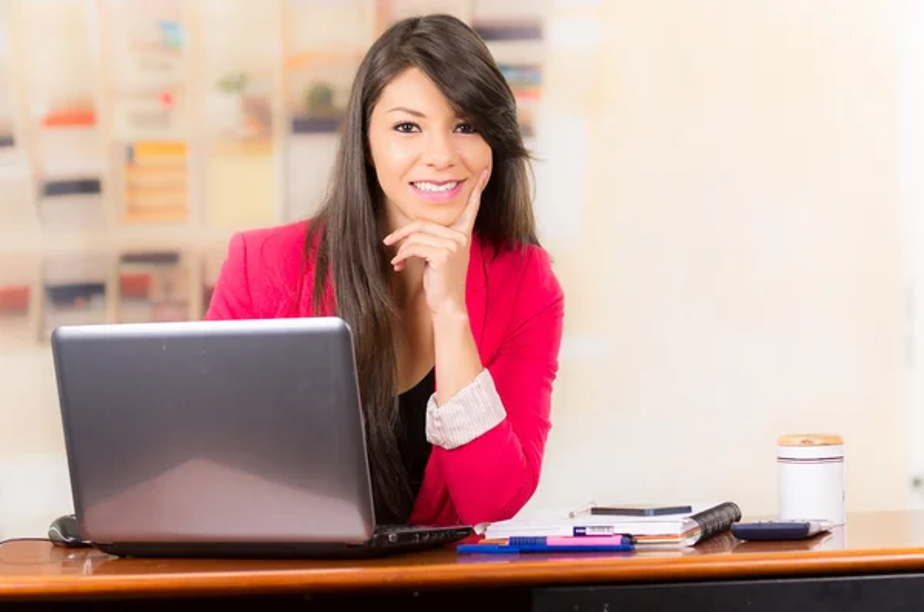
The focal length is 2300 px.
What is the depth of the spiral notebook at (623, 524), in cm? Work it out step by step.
Edges: (480, 533), (735, 523)
Actual size across the view ≈ 30.0 cm
Size in pixels = √((735 - 480)² + (533 - 523)²) = 255 px
Distance from the camera = focal length · actual size / size in pixels = 2300 · 30.0 / 255 = 270.6 cm
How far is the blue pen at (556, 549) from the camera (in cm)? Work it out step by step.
Edges: (455, 548), (635, 548)
Actual size across the view ≈ 20.7 cm
Size in pixels = 635 - 455 = 180 px
Distance from the camera = focal length · actual size / size in pixels = 2300 · 20.7 / 180 = 264.5 cm
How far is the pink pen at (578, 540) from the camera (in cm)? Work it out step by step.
Edges: (508, 542), (633, 539)
Actual size across the view ≈ 14.4 cm
Size in pixels = √((633 - 508)² + (542 - 539)²) = 125 px
Distance from the camera = focal length · actual size / size in pixels = 2300 · 14.4 / 125 = 265.0 cm
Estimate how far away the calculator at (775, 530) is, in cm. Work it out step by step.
Edges: (730, 530), (831, 530)
Actual size across the view ≈ 11.9 cm
Size in pixels = 831 - 730 = 101 px
Distance from the camera = focal length · actual size / size in pixels = 2300 · 11.9 / 101 = 271.0 cm
